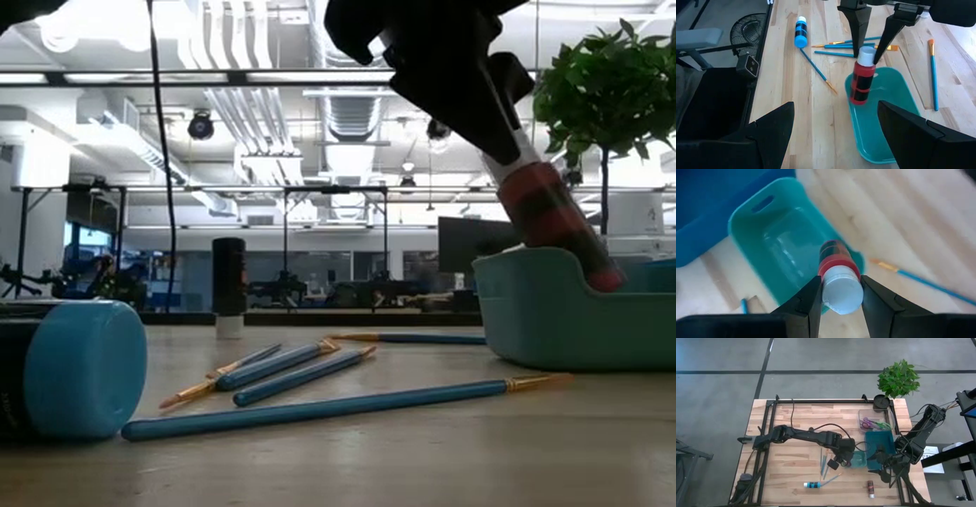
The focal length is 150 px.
Q: Find the left/right offset of the blue tube at 800,32 relative to the tips of the gripper. (Unit: cm) Round it.
A: 8 centimeters left
Q: From the tips of the fingers, how far forward along the approach axis is the blue tube at 800,32 in cm? Round it.
A: 33 centimeters
Q: gripper cam: up or down to line up with the blue tube at 800,32?
A: up
